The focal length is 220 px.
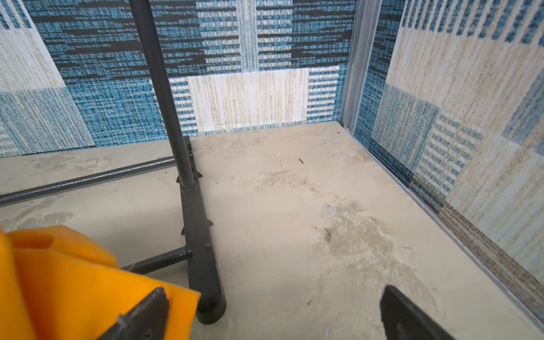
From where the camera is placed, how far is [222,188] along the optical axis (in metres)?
0.336

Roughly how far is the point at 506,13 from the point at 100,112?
0.622 m

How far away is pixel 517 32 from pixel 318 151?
0.268 metres

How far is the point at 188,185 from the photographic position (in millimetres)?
294

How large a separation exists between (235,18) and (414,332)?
0.469 metres

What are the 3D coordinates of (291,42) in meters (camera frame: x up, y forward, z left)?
(0.236, 0.444, -0.039)

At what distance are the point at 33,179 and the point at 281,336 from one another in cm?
45.3

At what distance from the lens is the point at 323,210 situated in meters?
0.297

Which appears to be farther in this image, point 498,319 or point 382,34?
point 382,34

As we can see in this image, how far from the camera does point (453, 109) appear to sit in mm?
297

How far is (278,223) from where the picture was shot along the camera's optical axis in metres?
0.281

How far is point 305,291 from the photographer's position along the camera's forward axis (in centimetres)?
21.3

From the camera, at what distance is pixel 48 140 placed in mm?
440

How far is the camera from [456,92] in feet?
0.955

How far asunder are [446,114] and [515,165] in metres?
0.100

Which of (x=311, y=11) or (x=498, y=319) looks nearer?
(x=498, y=319)

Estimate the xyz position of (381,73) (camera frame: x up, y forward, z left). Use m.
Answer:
(0.173, 0.425, -0.210)

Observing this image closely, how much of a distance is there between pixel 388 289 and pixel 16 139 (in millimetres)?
646

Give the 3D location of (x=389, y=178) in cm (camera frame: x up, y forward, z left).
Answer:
(-1.3, 34.8, -18.8)

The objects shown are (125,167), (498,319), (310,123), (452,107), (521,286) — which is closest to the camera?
(498,319)

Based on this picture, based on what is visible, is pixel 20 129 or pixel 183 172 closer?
pixel 183 172

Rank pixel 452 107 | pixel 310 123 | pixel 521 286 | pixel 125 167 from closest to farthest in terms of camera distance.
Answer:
pixel 521 286, pixel 452 107, pixel 125 167, pixel 310 123

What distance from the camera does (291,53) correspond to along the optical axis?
45.5cm
